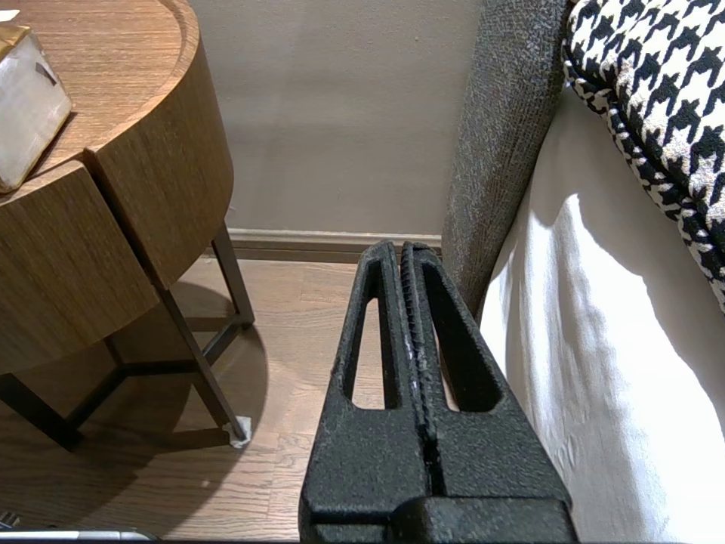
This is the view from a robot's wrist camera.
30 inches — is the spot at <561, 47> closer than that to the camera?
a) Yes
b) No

a

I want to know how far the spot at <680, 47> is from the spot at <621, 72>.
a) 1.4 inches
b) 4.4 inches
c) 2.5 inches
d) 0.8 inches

a

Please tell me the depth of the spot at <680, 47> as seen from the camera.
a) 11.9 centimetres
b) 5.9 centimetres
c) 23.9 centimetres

c

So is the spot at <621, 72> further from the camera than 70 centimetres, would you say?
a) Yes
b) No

b

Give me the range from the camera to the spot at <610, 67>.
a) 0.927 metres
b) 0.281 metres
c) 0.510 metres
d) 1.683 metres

b

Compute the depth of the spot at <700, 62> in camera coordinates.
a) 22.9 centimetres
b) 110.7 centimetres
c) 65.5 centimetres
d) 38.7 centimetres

a

